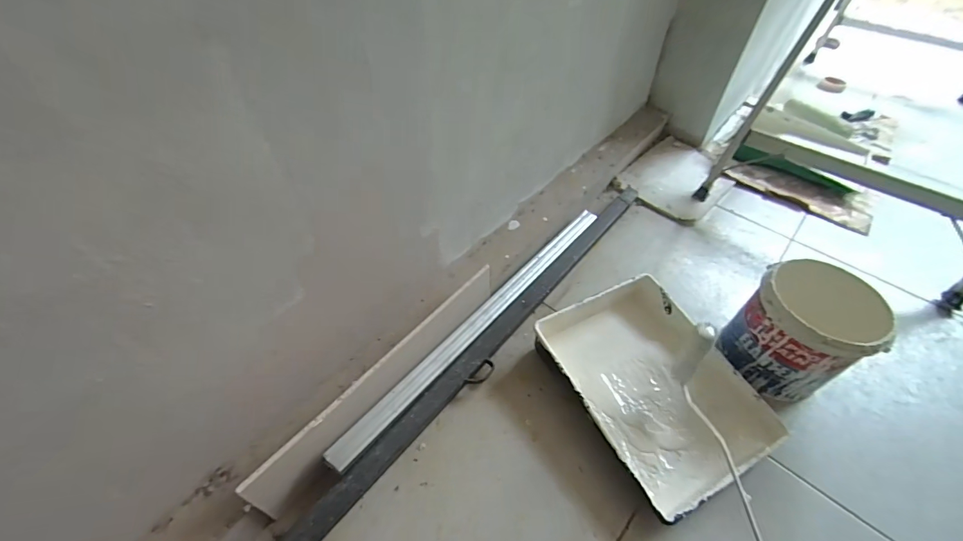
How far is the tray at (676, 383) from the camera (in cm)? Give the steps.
Edge pixels: (596, 294), (740, 489)
Real span ~ 42.8 cm
Span in pixels = sqrt((740 - 596)**2 + (489 - 294)**2) = 242 px
Focal length ~ 410 px
Depth = focal length * real span / span in pixels = 410 * 42.8 / 242 = 72.5 cm
